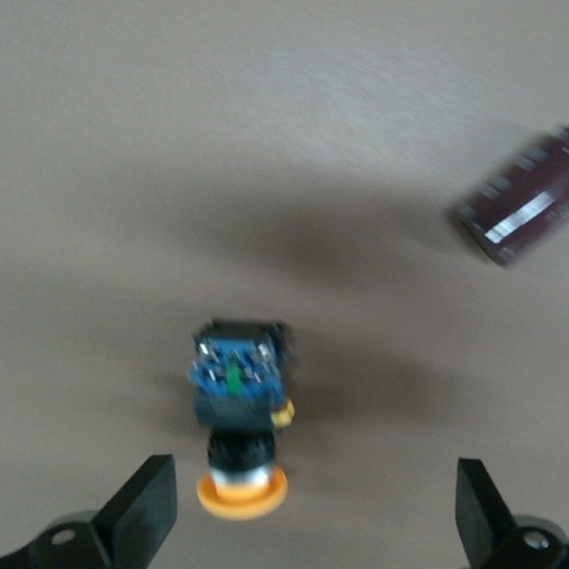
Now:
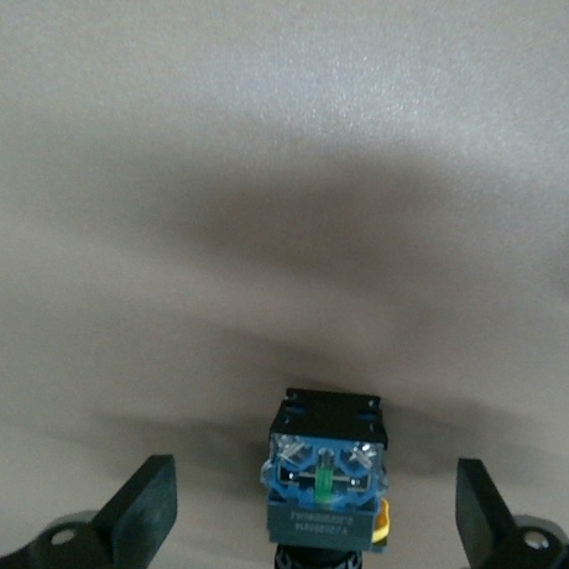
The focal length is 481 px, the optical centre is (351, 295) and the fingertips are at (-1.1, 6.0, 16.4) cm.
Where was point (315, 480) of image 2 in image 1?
[227, 377]
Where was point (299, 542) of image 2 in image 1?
[220, 426]
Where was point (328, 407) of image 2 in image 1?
[240, 327]
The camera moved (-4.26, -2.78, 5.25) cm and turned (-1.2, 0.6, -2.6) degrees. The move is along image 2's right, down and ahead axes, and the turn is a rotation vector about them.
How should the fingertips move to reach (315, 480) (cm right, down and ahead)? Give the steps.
In image 1: (227, 377)
Lens distortion: small
With the camera's turn undone = (227, 377) rotated by (1.2, -0.6, 2.6) degrees = (219, 361)
Shift in y = 361 - 480 = -119 px
Pixels from centre = 361 - 295 = 66 px
Depth = (focal length * move down - pixels from centre * move ahead) / shift = (481 * (-2.78) - 66 * 5.25) / (-119) = (-1337.18 - 346.5) / (-119) = -1683.68 / (-119) = 14.1 cm
Right of the camera = (x - centre x) * depth / focal length = (315 - 351) * 14.1 / 481 = -1.1 cm
Down from the camera = (y - centre y) * depth / focal length = (480 - 295) * 14.1 / 481 = 5.4 cm
Offset = (right, down, depth) - fingertips = (-1.1, 5.4, 14.1) - (-1.1, 6.0, 16.4) = (0.0, -0.6, -2.3) cm
Would closing now pinch that exact spot? yes
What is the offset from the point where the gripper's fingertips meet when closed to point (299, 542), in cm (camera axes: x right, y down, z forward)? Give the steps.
In image 1: (220, 426)
Lens distortion: small
With the camera's turn undone = (220, 426) rotated by (1.2, -0.6, 2.6) degrees = (210, 409)
Shift in y = 409 - 542 = -133 px
Pixels from centre = 409 - 295 = 114 px
Depth = (focal length * move down - pixels from centre * move ahead) / shift = (481 * (-2.78) - 114 * 5.25) / (-133) = (-1337.18 - 598.5) / (-133) = -1935.68 / (-133) = 14.6 cm
Right of the camera = (x - centre x) * depth / focal length = (299 - 351) * 14.6 / 481 = -1.6 cm
Down from the camera = (y - centre y) * depth / focal length = (542 - 295) * 14.6 / 481 = 7.5 cm
Offset = (right, down, depth) - fingertips = (-1.6, 7.5, 14.6) - (-1.1, 6.0, 16.4) = (-0.5, 1.5, -1.8) cm
Would closing now pinch that exact spot? maybe
